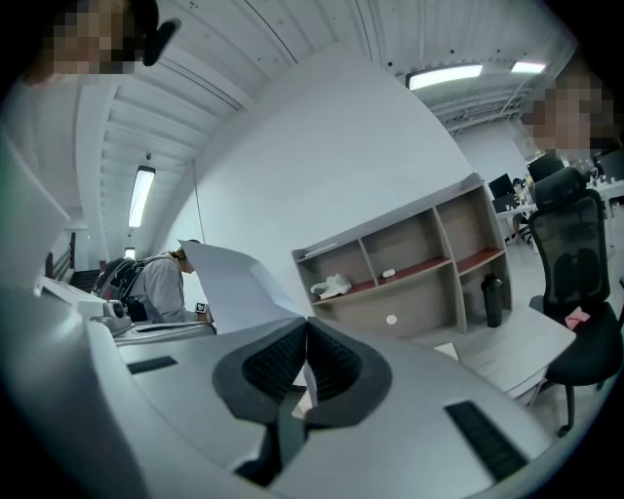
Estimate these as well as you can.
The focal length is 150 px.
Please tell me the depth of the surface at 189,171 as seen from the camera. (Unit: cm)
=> 143.0 cm
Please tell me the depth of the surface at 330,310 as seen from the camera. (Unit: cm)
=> 76.0 cm
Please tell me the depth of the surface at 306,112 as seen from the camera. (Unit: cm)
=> 75.1 cm
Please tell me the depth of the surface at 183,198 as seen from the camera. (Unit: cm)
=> 148.3 cm
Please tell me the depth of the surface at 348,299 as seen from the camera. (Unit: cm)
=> 71.4 cm
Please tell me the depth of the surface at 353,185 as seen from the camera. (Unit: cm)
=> 67.1 cm
